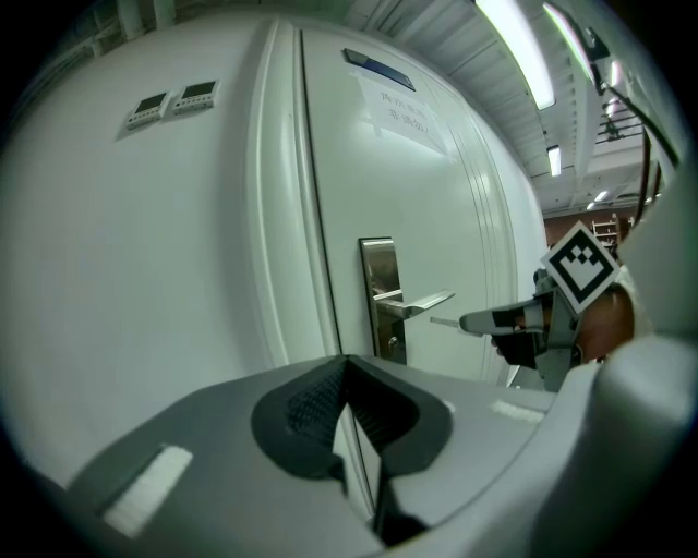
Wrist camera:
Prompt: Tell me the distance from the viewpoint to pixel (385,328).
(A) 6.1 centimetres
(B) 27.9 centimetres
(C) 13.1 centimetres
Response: (B)

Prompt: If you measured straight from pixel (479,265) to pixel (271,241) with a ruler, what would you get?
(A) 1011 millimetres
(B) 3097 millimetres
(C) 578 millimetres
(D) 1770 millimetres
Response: (C)

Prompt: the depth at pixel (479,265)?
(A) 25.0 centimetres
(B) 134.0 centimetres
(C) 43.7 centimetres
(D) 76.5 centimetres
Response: (C)

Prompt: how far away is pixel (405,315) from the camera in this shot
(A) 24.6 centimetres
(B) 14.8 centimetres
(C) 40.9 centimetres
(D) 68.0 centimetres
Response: (A)

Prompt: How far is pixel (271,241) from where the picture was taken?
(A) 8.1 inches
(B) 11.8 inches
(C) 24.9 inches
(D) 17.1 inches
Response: (A)

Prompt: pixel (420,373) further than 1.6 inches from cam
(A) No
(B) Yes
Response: (B)

